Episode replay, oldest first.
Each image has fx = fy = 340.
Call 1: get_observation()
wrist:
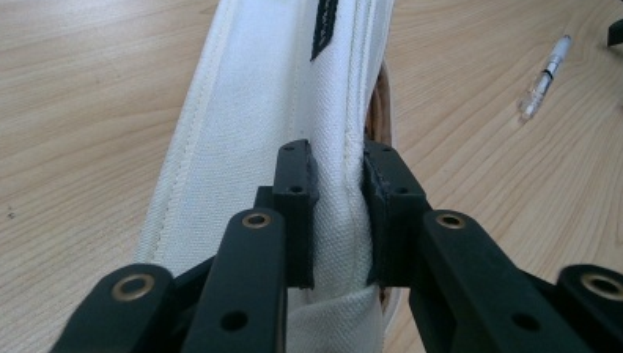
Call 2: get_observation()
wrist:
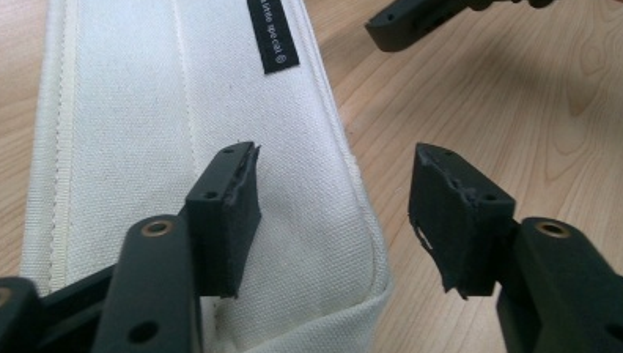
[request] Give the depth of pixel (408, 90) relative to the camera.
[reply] 20.9 centimetres
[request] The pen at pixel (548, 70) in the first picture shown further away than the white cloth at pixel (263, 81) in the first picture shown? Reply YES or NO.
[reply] YES
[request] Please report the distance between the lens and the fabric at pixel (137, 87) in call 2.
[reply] 16.1 centimetres
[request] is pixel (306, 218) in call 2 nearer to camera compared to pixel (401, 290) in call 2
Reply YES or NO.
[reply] YES
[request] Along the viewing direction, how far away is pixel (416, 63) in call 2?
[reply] 22.4 centimetres
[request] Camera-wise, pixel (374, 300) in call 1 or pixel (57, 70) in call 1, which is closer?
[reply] Pixel (374, 300) in call 1
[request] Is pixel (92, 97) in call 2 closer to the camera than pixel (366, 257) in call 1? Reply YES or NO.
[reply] NO
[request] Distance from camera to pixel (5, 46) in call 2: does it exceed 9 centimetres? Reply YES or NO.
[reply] YES
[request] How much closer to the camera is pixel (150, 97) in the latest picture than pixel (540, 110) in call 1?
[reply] 10.5 centimetres
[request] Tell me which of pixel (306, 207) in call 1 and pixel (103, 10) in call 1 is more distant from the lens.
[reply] Pixel (103, 10) in call 1
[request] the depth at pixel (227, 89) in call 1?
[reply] 19.8 centimetres
